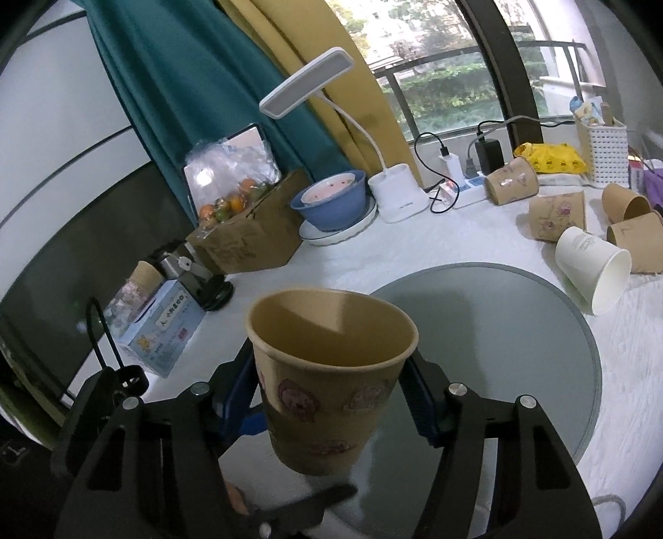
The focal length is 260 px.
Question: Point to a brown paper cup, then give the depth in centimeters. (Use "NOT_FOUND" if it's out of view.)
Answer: 327,382, 7 centimetres

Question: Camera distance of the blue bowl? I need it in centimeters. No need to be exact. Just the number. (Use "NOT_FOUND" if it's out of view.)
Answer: 45

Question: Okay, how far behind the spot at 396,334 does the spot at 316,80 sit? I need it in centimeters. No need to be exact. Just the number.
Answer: 18

